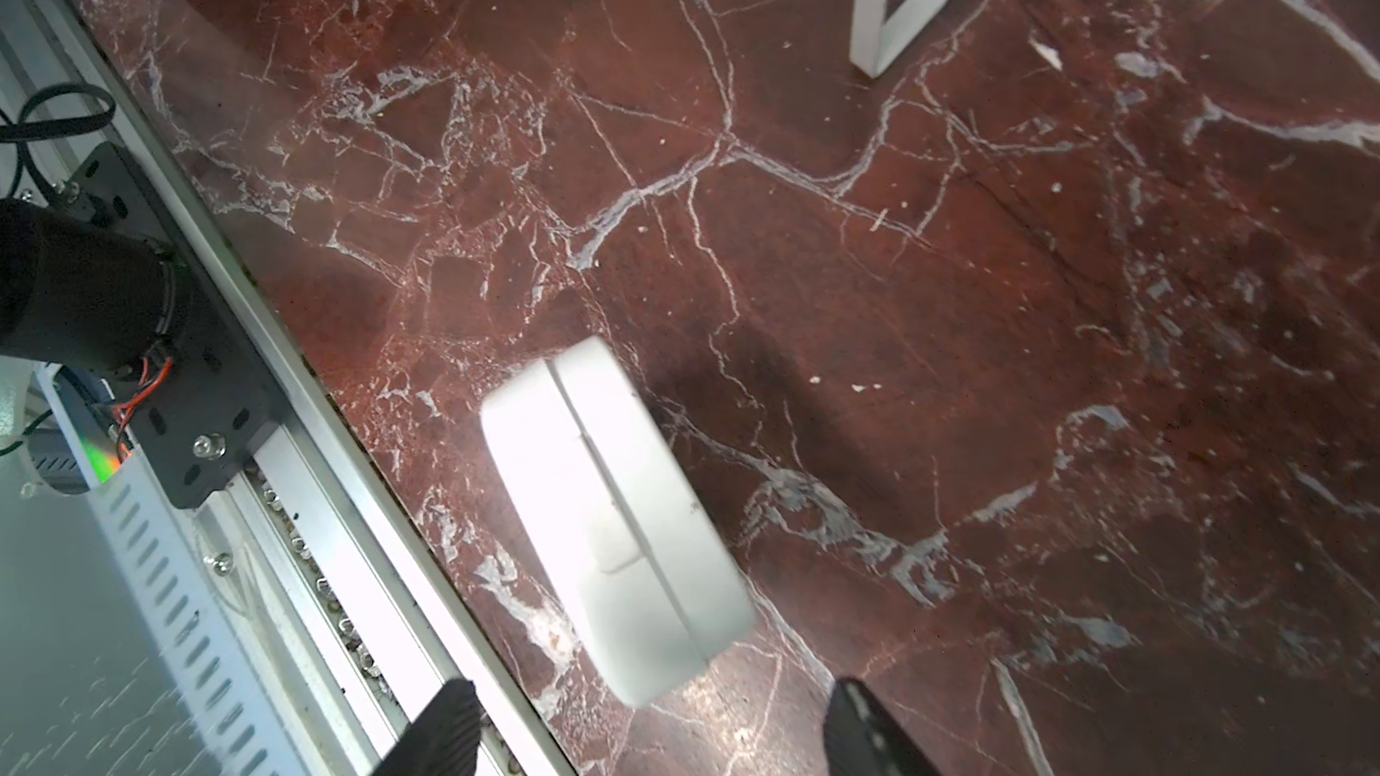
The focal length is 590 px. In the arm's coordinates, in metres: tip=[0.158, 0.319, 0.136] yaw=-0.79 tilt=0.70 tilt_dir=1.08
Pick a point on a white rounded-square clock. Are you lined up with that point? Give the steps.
White rounded-square clock: pixel (613, 520)
Spot straight below the gripper: (695, 645)
Error right in the picture ≈ -0.017 m
Error up in the picture ≈ 0.027 m
Picture right, in the arm's axes = (cos(yaw), sin(yaw)) = (cos(-0.79), sin(-0.79)) = (0.704, -0.710)
Picture up, in the arm's axes = (-sin(yaw), cos(yaw)) = (0.710, 0.704)
Move = error right * picture right + error up * picture up = -0.017 * (0.704, -0.710) + 0.027 * (0.710, 0.704) = (0.007, 0.031) m
Target = tip + move = (0.158, 0.319) + (0.007, 0.031) = (0.165, 0.350) m
Length of the move = sqrt(0.007^2 + 0.031^2) = 0.032 m
Lined up (within 0.02 m)? 0.032 >= 0.02, so no
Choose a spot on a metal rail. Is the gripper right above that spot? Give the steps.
Metal rail: pixel (334, 437)
Spot straight below the gripper: (695, 645)
Error right in the picture ≈ -0.183 m
Error up in the picture ≈ 0.056 m
Picture right, in the arm's axes = (cos(yaw), sin(yaw)) = (cos(-0.79), sin(-0.79)) = (0.704, -0.710)
Picture up, in the arm's axes = (-sin(yaw), cos(yaw)) = (0.710, 0.704)
Move = error right * picture right + error up * picture up = -0.183 * (0.704, -0.710) + 0.056 * (0.710, 0.704) = (-0.089, 0.169) m
Target = tip + move = (0.158, 0.319) + (-0.089, 0.169) = (0.069, 0.488) m
Length of the move = sqrt((-0.089)^2 + 0.169^2) = 0.191 m
Lined up (within 0.02 m)? 0.191 >= 0.02, so no
